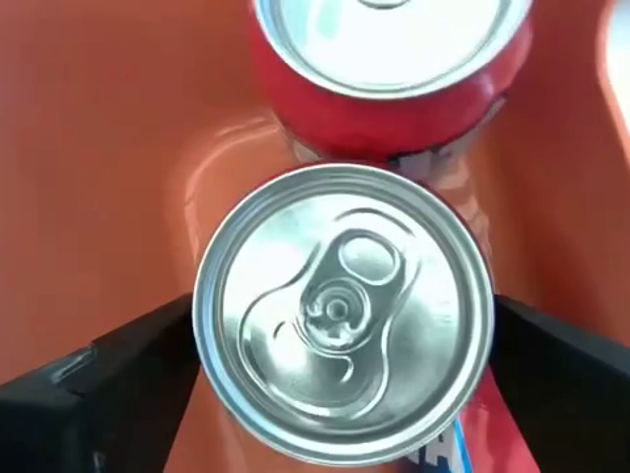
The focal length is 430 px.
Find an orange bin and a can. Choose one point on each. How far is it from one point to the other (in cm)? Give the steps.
Orange bin: at (43, 118), depth ≈ 13.8 cm
Can: at (344, 309), depth ≈ 7.9 cm
Difference across the image ≈ 10.5 cm
Depth difference = 13.8 - 7.9 = 5.9 cm
Distance = sqrt(difference across the image^2 + depth difference^2) = sqrt(10.5^2 + 5.9^2) = 12.0 cm
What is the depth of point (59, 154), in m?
0.145
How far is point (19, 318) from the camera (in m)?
0.118
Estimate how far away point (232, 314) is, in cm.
8.2
